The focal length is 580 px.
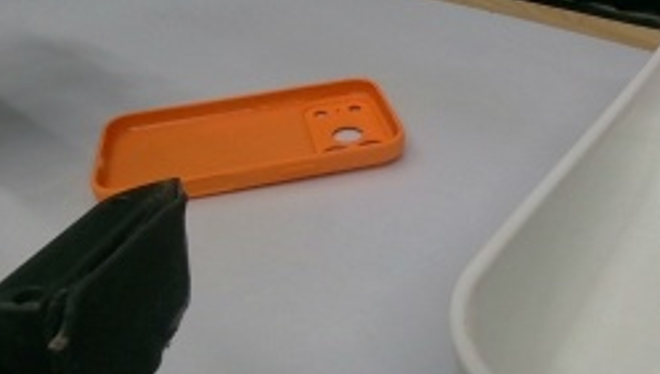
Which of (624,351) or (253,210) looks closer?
(624,351)

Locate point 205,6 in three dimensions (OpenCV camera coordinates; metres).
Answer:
(-0.104, -0.152, 0.492)

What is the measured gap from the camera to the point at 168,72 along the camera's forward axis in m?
0.390

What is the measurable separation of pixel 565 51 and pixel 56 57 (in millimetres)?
359

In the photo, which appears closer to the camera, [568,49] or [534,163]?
[534,163]

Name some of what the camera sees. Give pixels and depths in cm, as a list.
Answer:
- white tray (658, 248): 22.5 cm

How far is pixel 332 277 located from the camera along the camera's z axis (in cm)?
23.2

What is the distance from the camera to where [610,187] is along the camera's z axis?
17.4 cm

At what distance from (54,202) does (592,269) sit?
0.787 feet

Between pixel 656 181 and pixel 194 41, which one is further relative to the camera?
pixel 194 41

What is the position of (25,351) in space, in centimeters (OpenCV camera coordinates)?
(-3.2, 1.8, 6.4)

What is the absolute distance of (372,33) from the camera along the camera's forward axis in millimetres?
432

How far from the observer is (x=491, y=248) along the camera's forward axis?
4.11 inches

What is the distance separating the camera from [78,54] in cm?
42.1

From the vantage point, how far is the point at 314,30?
0.440 meters

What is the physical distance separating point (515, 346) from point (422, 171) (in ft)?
0.467

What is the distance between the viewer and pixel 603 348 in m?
0.190

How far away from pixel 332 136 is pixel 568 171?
195 mm
